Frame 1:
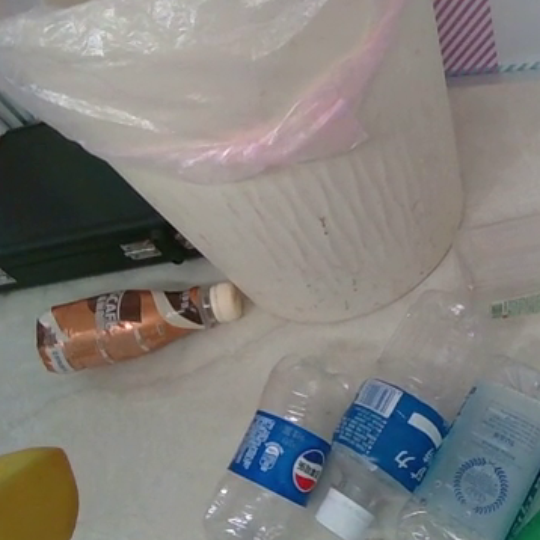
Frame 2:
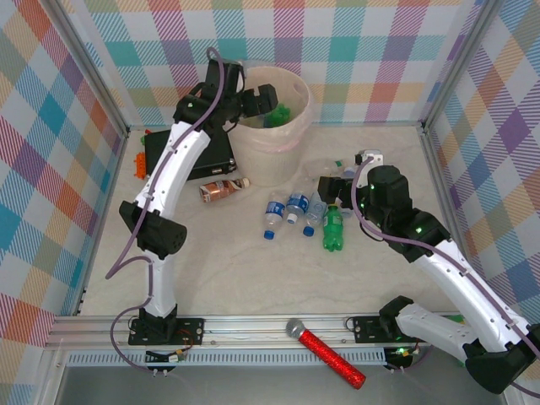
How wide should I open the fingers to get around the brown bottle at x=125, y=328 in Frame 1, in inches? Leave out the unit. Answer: 2.1
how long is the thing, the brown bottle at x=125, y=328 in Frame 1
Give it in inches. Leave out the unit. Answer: 6.7
